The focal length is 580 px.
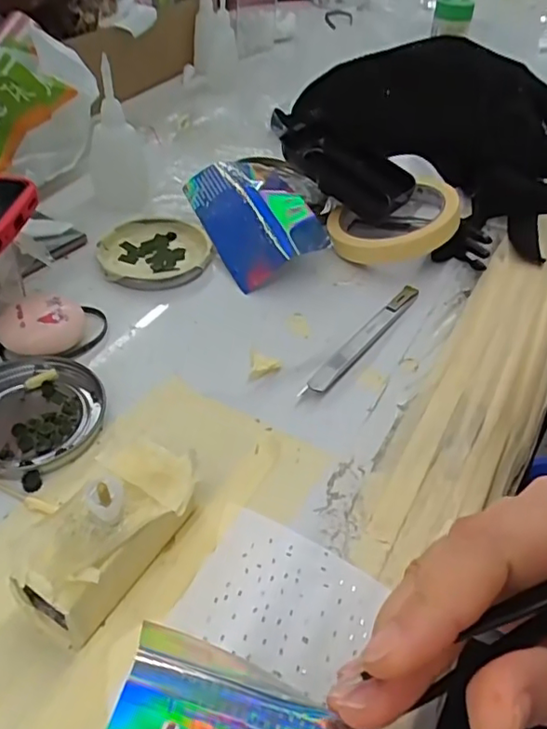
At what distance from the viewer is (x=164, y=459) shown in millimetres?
260

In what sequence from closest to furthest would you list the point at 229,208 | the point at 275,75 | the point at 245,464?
the point at 245,464
the point at 229,208
the point at 275,75

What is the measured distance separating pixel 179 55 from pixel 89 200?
0.35 meters

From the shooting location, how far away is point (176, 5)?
678 millimetres

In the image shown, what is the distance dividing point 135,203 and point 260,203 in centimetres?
11.1

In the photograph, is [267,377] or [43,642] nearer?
[43,642]

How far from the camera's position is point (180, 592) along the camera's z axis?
250mm

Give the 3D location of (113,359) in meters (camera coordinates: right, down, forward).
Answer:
(-0.097, -0.003, 0.351)

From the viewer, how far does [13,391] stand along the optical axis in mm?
329

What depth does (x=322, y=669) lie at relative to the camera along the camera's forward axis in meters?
0.23

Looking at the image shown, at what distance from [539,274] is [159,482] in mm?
326

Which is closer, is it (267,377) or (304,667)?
(304,667)

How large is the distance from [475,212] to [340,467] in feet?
0.86

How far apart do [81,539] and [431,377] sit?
219mm

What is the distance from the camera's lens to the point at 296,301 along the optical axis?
1.306 feet

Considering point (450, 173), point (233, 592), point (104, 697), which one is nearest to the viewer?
point (104, 697)

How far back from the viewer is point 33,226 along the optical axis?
0.44 metres

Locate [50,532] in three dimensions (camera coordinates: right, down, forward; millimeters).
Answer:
(-88, 66, 230)

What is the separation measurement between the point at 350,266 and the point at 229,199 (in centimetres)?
10.6

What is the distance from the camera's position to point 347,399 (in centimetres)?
33.7

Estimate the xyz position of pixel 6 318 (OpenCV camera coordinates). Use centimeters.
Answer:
(-15.7, -2.7, 34.2)

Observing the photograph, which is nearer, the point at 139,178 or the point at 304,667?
the point at 304,667

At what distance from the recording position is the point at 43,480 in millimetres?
288
